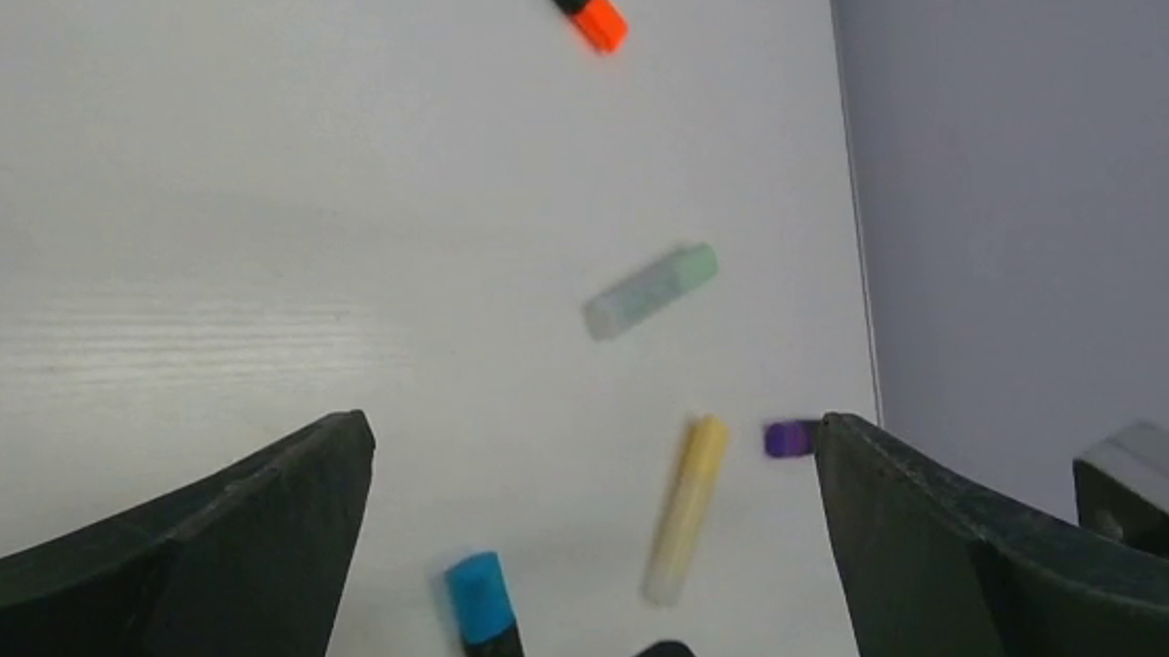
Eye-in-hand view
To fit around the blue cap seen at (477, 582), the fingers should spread 24 millimetres.
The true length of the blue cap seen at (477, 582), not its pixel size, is 36 millimetres.
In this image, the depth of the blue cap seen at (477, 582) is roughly 362 millimetres.
